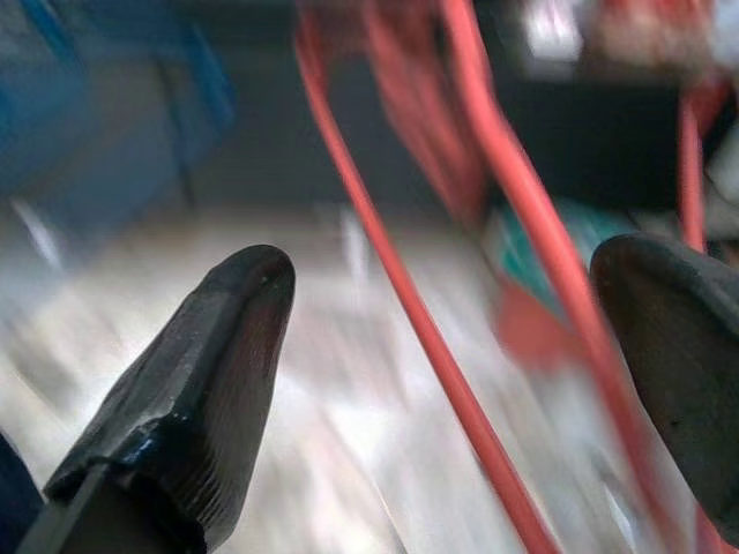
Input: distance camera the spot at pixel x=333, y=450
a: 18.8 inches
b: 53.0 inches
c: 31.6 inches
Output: c
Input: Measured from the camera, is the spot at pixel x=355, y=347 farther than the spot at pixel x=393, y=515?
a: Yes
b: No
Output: a
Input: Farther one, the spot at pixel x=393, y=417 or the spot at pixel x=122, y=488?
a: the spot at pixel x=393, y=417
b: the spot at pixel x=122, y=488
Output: a
